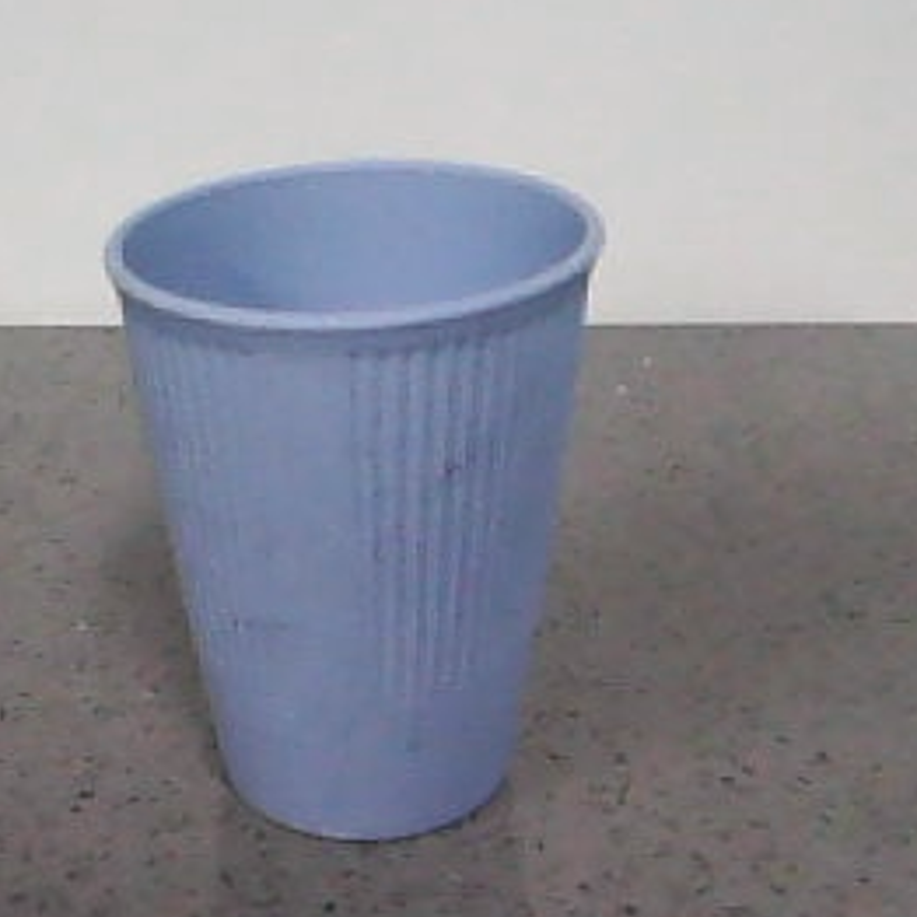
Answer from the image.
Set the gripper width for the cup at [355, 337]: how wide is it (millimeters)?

Around 67 mm, I'd say.

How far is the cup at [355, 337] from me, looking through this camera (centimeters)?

It's about 24.9 cm away.

